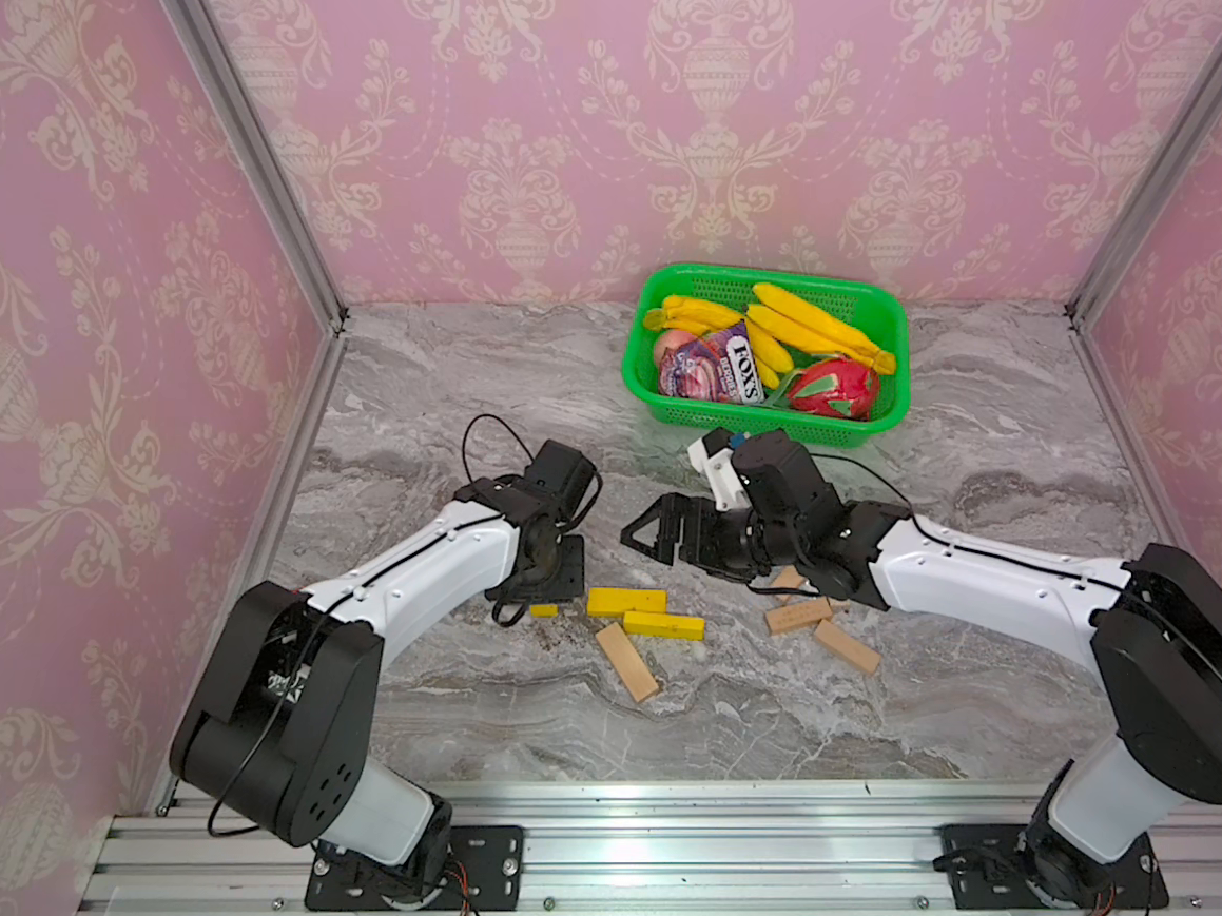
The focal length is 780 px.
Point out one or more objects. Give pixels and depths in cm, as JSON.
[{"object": "natural wooden block near yellow", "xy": [640, 684], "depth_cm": 85.7}, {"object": "purple snack packet", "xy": [722, 366], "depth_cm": 106.2}, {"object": "aluminium front rail frame", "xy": [859, 884], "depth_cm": 74.7}, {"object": "green plastic basket", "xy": [781, 353], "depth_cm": 109.8}, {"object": "yellow block", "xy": [654, 625], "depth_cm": 88.4}, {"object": "red dragon fruit", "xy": [835, 387], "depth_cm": 101.8}]
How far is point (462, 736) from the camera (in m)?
0.837
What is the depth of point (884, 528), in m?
0.634
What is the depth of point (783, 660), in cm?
88.6
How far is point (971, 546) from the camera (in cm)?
57.1
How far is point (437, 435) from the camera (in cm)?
108.3
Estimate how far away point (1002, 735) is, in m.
0.835
